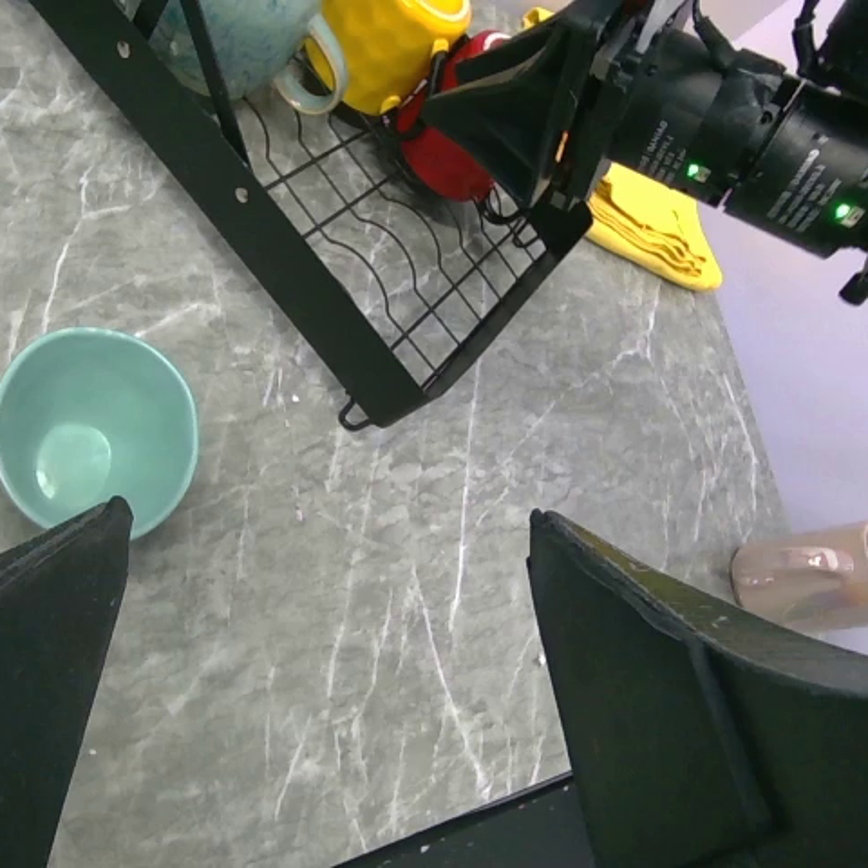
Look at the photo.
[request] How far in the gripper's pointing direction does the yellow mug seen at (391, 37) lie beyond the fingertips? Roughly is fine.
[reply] It's 41 centimeters.
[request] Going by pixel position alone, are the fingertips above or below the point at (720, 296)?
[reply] In the image, the fingertips are below the point at (720, 296).
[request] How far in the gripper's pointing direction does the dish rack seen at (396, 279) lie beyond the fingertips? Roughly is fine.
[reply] It's 33 centimeters.
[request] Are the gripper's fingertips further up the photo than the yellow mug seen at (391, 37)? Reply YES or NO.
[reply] NO.
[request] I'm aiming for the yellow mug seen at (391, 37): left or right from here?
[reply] right
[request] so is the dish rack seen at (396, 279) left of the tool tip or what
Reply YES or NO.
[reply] NO.
